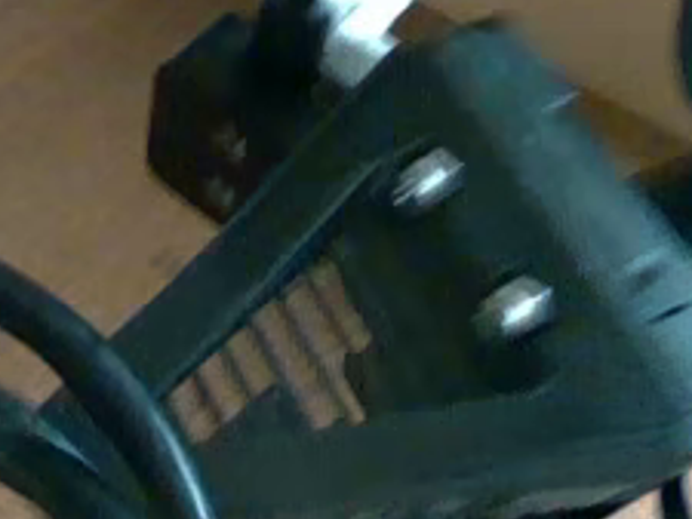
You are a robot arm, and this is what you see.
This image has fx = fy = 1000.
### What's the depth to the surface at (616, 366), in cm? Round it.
roughly 12cm

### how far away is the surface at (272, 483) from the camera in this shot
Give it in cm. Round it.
roughly 12cm

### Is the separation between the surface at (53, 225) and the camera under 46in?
yes

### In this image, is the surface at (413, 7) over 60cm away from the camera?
yes

